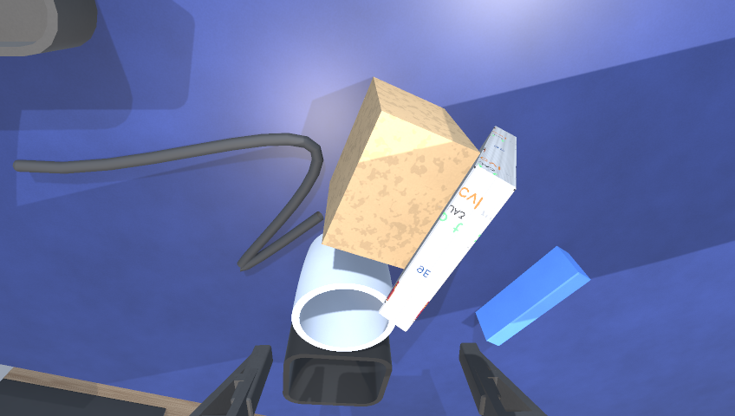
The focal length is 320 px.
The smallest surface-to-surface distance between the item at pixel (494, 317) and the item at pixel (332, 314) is 9.1 centimeters.
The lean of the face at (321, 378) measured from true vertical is 0 degrees.
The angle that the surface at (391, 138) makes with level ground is 0 degrees.
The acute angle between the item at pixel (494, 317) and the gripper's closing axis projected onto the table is 56 degrees.
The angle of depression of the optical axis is 57 degrees.
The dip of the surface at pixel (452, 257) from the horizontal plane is 28 degrees.
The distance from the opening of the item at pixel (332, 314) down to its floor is 4.8 centimeters.
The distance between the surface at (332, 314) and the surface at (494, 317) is 12.5 centimeters.
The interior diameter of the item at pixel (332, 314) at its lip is 5.2 centimeters.
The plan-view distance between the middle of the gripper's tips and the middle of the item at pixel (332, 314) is 3.5 centimeters.
